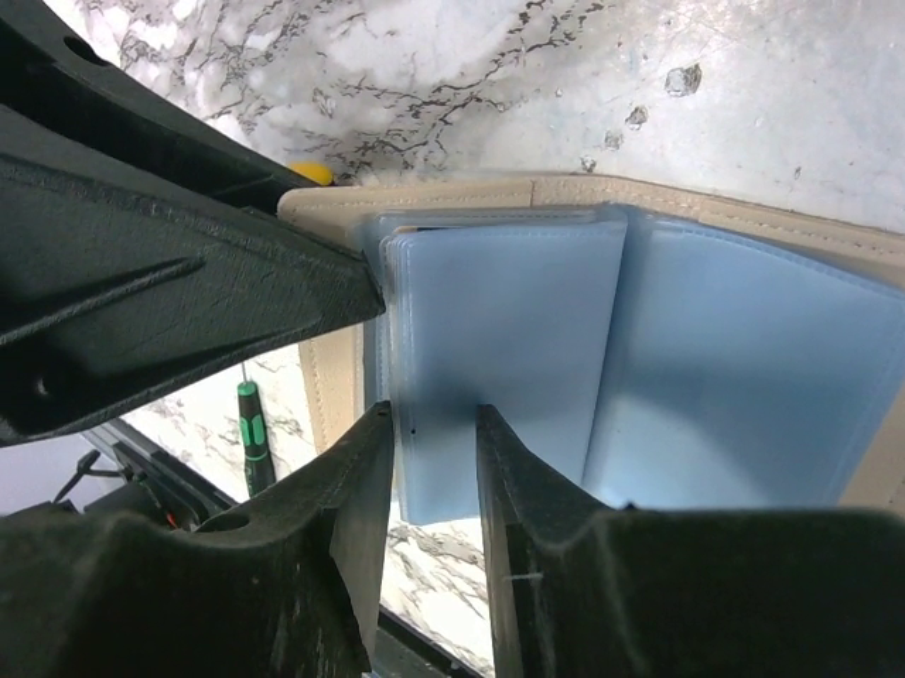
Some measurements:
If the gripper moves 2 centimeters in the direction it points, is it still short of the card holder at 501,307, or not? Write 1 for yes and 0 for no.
0

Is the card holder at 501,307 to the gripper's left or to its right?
Hmm, right.

